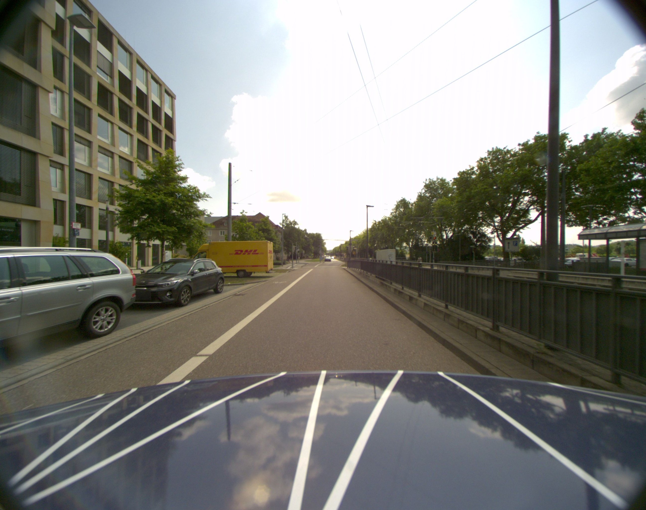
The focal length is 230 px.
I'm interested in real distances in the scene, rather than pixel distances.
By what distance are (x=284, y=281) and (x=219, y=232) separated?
59.9 meters

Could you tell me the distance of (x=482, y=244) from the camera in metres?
40.1

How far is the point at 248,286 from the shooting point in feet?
42.6

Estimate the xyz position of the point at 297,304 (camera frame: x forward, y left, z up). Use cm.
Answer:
(792, 95, -165)

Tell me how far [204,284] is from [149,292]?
2.08 m

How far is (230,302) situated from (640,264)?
21.8 m

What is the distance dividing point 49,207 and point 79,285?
46.8 feet

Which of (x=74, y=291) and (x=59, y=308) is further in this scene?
(x=74, y=291)

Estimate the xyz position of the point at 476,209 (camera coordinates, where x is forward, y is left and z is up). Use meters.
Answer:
(31.32, -21.08, 6.63)

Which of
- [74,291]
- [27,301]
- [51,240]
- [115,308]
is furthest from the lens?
[51,240]

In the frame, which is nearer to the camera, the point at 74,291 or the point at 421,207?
the point at 74,291

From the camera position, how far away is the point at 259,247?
56.2 feet

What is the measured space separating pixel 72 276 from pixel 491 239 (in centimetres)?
4961

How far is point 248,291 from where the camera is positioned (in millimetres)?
11506

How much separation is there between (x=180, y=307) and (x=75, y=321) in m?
3.15

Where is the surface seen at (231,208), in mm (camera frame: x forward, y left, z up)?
(23609, 9665, 5111)

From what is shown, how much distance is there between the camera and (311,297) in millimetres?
9358

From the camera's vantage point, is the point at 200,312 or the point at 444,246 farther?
the point at 444,246

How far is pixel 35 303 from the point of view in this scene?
3.50 m

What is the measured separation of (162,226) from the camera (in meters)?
12.9

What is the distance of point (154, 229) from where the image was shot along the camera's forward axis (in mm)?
12750

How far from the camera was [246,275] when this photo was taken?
17117 millimetres

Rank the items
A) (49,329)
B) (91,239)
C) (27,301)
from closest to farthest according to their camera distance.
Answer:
(27,301) → (49,329) → (91,239)
